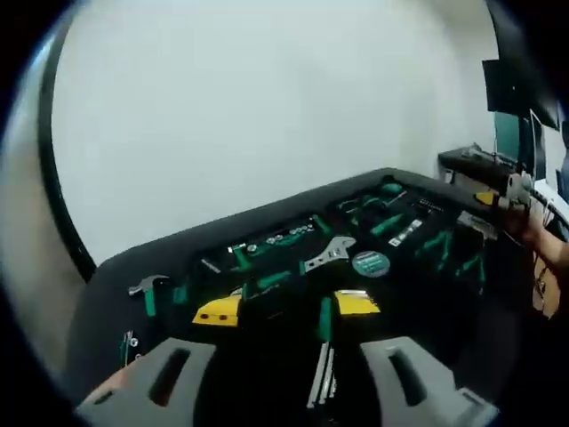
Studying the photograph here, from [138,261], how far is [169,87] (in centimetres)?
44.3

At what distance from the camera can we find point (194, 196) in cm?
46.4

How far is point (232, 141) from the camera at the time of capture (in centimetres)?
46.0

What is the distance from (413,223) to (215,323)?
0.358 m

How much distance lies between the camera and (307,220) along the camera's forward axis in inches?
14.62

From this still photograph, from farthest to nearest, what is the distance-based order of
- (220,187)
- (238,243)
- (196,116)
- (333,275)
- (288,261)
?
1. (220,187)
2. (196,116)
3. (238,243)
4. (288,261)
5. (333,275)

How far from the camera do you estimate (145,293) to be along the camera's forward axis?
0.244 m

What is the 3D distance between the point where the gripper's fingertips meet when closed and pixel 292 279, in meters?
0.115

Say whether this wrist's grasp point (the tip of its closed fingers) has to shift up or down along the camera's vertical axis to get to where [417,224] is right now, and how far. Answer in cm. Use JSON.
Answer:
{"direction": "up", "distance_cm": 2.8}

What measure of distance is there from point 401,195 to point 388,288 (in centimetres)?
31.3

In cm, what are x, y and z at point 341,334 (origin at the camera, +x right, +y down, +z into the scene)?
(2.3, 5.3, 6.7)

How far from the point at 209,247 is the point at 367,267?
0.269 meters

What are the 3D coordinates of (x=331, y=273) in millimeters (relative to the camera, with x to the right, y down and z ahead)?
(56, 79, 232)

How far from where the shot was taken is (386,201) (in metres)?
0.398

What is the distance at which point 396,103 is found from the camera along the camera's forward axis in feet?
2.156

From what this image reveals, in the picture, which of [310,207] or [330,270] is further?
[310,207]

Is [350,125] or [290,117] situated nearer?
[290,117]

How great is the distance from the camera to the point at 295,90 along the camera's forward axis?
0.473 meters

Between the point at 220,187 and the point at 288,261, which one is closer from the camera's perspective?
the point at 288,261

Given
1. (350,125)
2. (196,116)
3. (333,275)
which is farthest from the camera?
(350,125)

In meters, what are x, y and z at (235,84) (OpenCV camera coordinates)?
(-0.141, -0.341, 0.399)

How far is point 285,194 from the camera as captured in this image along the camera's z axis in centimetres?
58.8

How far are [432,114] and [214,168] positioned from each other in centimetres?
128.6

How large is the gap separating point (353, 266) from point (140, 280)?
397 millimetres

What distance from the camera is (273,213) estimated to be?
1.529 feet

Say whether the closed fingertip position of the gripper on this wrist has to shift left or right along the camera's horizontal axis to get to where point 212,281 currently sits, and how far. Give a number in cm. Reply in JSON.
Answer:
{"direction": "left", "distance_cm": 10.6}

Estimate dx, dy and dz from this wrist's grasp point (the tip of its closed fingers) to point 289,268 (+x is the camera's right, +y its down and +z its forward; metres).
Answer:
(0.004, 0.027, 0.130)
